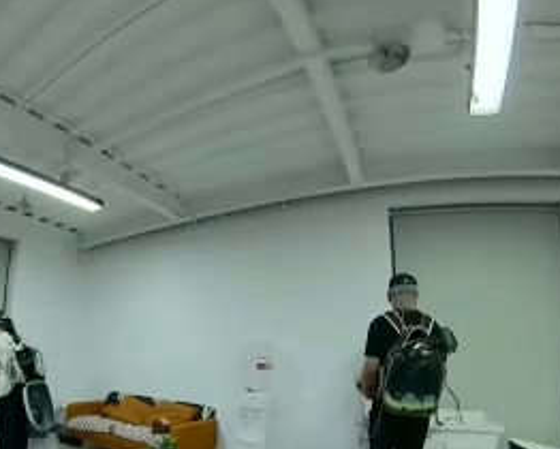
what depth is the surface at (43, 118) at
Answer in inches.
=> 92.6 inches or so.
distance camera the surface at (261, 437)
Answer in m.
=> Its depth is about 2.409 metres.
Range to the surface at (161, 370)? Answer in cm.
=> Somewhere near 342.5 centimetres.
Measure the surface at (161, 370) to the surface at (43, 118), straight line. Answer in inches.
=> Best guess: 117.0 inches.
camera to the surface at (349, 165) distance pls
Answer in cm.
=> The depth is 300.8 centimetres.
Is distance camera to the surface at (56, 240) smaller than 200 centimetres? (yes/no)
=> No
